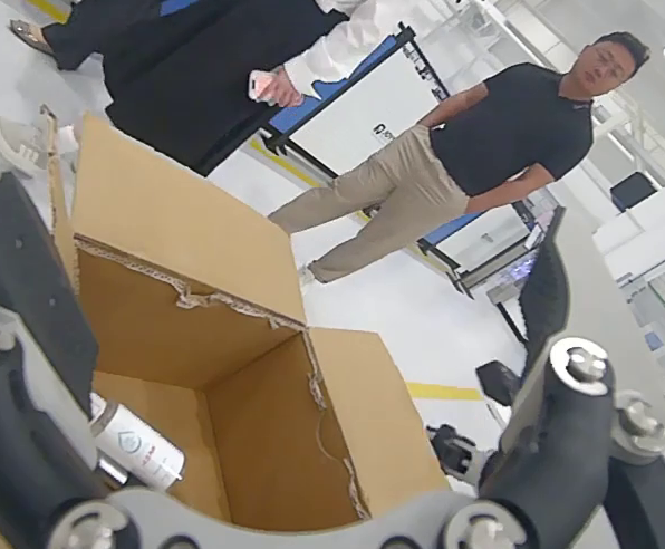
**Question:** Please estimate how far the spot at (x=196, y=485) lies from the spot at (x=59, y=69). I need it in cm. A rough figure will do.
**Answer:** Going straight from the spot at (x=196, y=485) to the spot at (x=59, y=69) covers 185 cm.

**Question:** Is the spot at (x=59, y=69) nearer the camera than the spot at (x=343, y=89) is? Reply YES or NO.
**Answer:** YES

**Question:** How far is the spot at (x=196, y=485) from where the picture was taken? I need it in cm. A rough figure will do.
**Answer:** In this image, the depth of the spot at (x=196, y=485) is roughly 57 cm.

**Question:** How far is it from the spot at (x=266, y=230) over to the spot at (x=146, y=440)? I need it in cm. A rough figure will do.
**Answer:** Measured in 3D, the distance from the spot at (x=266, y=230) to the spot at (x=146, y=440) is 26 cm.

